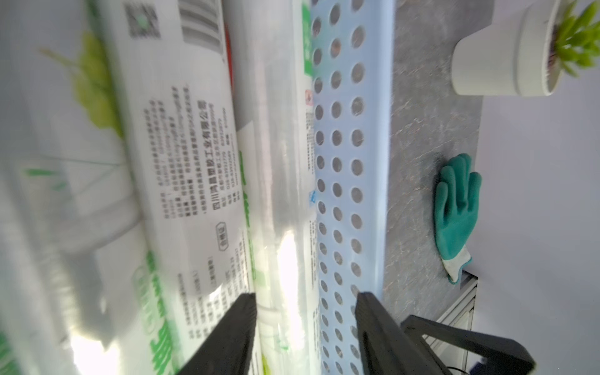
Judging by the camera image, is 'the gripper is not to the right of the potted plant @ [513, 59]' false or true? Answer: true
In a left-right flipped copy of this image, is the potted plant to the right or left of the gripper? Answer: left
